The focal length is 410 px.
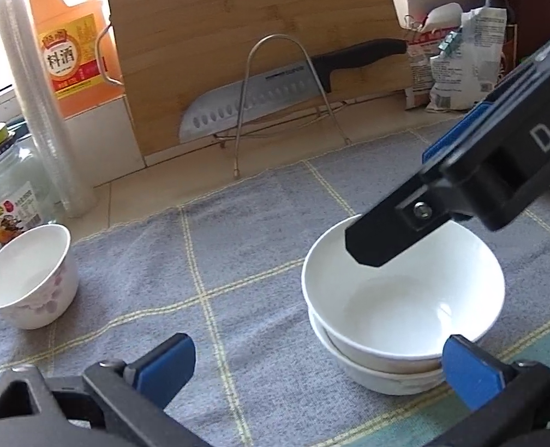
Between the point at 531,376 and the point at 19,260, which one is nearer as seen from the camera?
the point at 531,376

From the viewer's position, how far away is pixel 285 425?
224 mm

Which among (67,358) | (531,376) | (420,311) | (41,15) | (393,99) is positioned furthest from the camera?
(393,99)

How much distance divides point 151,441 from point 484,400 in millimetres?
93

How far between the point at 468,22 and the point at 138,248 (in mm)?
506

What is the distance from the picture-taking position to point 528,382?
7.9cm

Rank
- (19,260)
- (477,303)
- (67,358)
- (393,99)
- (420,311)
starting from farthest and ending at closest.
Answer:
(393,99)
(19,260)
(67,358)
(420,311)
(477,303)

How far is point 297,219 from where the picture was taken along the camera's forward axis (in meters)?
0.386

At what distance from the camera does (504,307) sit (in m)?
0.256

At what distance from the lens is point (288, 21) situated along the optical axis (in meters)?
0.447

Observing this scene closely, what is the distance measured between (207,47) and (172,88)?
6.2cm

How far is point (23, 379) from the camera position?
0.085 meters

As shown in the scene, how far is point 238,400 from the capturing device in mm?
242

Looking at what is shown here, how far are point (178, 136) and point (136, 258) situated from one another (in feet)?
0.493

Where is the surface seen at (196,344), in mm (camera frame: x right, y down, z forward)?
(-60, 88, 288)

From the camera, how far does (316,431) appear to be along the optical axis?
0.713 feet

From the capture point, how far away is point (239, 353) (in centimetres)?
27.1

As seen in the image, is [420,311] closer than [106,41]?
Yes

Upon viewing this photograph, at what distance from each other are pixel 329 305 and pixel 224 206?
211mm

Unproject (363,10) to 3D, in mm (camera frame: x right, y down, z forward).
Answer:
(106, -276, 463)

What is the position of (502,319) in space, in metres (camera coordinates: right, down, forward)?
(0.160, 0.068, 0.250)

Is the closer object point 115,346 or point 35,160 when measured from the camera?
point 115,346

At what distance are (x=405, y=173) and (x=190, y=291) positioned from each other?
0.253 meters
